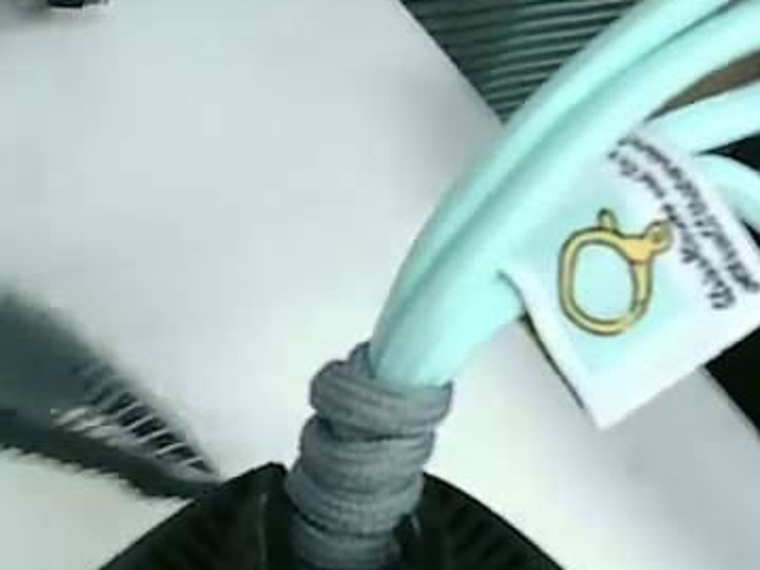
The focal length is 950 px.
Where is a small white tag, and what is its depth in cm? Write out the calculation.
Pixel: (644, 278)
Edge pixels: (540, 337), (729, 208)
Apparent size = sqrt((729 - 540)^2 + (337 - 208)^2) = 229 px
True size ≈ 2.9 cm
Distance = focal length * true size / apparent size = 950 * 2.9 / 229 = 12.0 cm
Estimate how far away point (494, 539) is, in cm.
11.5
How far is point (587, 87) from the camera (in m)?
0.117
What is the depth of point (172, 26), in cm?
61.8
